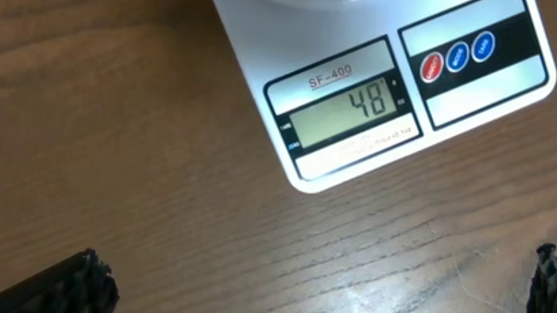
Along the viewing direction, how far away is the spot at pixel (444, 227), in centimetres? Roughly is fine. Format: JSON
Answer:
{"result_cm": 24}
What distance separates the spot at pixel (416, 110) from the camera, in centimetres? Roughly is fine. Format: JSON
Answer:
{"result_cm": 22}
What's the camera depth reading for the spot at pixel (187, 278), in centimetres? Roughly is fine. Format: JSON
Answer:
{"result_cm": 25}
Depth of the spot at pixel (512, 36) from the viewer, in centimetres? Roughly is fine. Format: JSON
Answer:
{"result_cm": 21}
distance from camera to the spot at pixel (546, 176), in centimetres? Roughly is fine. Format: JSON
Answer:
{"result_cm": 23}
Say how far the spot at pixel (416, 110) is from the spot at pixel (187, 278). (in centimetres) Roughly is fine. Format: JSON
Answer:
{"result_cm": 15}
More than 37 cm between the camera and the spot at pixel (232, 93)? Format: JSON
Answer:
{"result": false}
